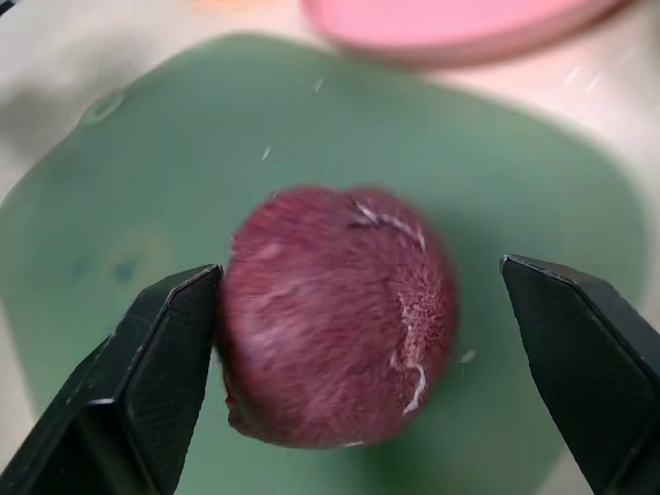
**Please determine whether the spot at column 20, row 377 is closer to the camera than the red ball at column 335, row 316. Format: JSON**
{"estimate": false}

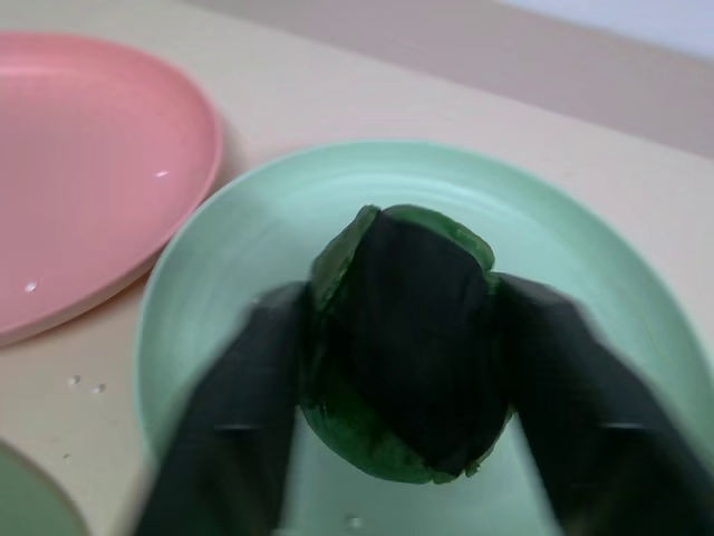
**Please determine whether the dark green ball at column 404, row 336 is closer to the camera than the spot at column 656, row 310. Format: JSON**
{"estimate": true}

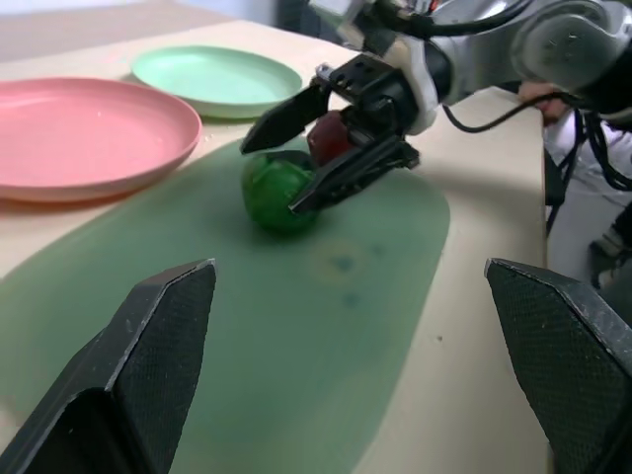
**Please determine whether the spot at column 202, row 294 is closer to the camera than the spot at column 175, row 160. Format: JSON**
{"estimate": true}

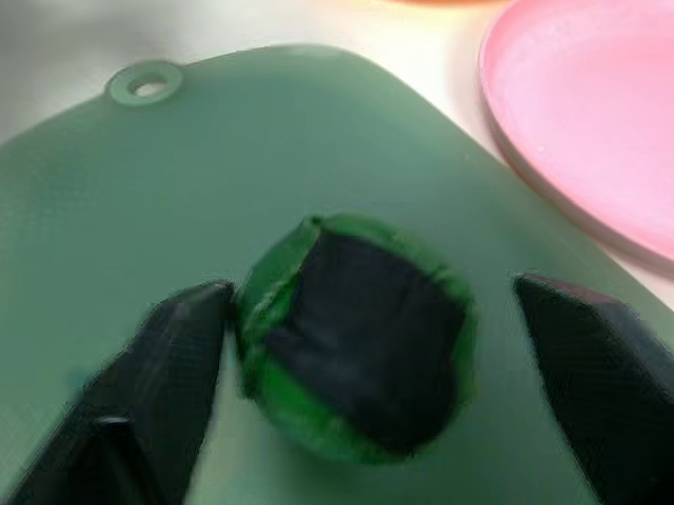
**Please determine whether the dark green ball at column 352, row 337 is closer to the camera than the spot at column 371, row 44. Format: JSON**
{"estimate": true}

